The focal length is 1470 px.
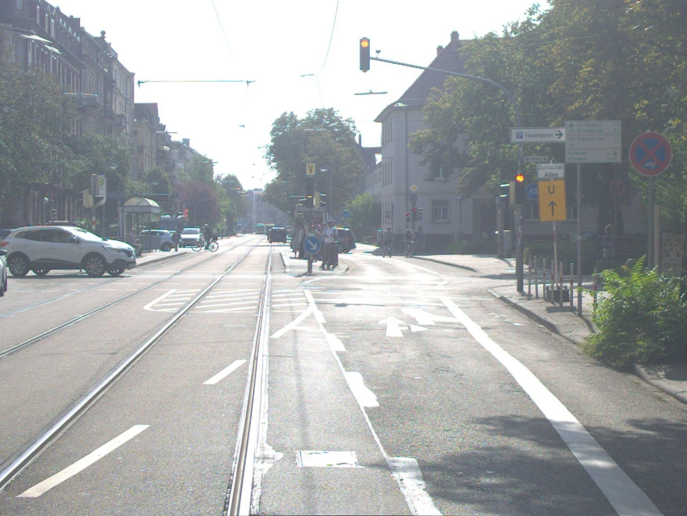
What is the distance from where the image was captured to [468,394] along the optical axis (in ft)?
46.3

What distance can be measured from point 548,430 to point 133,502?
464cm

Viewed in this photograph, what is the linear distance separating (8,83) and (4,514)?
74340mm

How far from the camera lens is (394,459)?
992cm

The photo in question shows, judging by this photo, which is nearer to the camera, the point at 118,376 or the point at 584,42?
the point at 118,376

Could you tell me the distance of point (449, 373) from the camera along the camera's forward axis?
16.1 m

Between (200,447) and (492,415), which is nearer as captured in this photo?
(200,447)

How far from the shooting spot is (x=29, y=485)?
8741 mm

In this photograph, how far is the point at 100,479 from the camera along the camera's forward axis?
886cm

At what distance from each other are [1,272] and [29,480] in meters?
25.7

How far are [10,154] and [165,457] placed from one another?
70786mm

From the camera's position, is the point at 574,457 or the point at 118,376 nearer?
the point at 574,457

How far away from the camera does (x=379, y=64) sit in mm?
37979

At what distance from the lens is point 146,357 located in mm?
17338

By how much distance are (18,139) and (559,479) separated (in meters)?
71.1

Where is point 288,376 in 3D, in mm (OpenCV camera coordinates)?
(-567, 1205, 15102)

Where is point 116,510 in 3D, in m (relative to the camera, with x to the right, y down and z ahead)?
(-1.23, 1.36, 7.98)

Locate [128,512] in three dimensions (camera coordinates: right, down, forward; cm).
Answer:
(-115, 135, 787)

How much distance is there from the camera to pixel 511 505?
8398 millimetres

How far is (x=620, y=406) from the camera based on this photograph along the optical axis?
13.8m

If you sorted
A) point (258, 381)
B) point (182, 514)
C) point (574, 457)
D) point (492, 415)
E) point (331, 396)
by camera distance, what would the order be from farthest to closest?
point (258, 381), point (331, 396), point (492, 415), point (574, 457), point (182, 514)

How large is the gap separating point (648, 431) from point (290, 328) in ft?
36.9

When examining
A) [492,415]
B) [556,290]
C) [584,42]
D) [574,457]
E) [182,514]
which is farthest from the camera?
[584,42]
